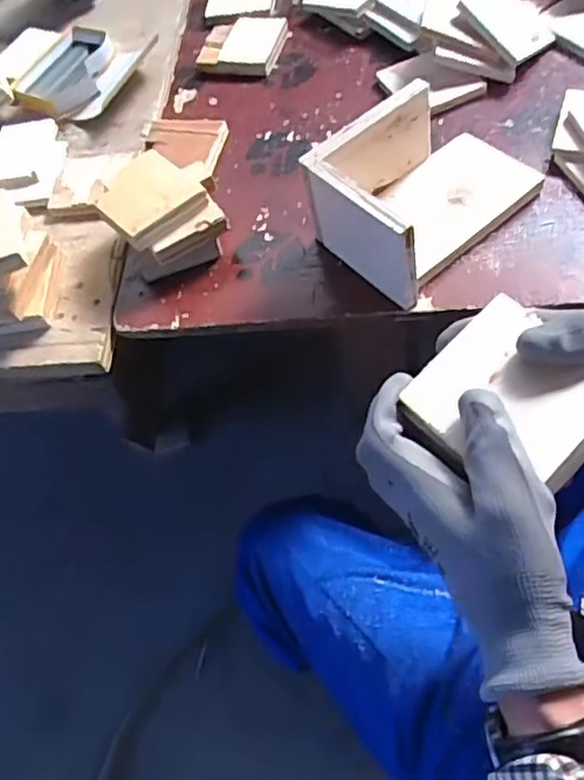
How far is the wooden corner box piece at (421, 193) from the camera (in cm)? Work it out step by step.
Endpoints: (332, 255), (467, 132)
True span ≈ 16.8 cm
Apparent span = √((467 - 332)² + (255 - 132)²) = 183 px
Focal length ≈ 660 px
Depth = focal length × true span / apparent span = 660 × 16.8 / 183 = 60.6 cm
